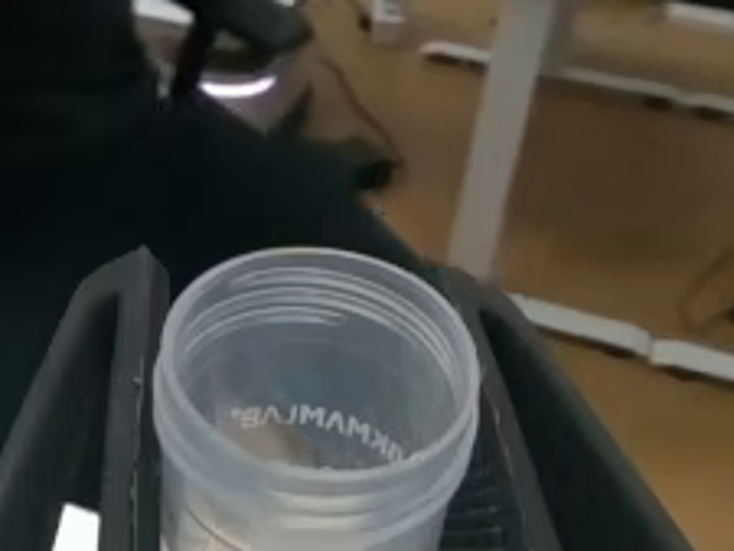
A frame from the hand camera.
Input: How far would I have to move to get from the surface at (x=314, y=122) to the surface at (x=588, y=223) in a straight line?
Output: Estimated: 2.0 feet.
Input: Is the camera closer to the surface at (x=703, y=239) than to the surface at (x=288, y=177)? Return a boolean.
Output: false
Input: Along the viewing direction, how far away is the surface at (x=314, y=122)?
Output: I'd estimate 7.5 feet.
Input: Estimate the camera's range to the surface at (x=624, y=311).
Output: About 6.0 feet.
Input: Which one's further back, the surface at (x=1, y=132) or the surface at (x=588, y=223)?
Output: The surface at (x=588, y=223) sits farther back.
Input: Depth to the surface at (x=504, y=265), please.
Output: I'd say 6.3 feet.
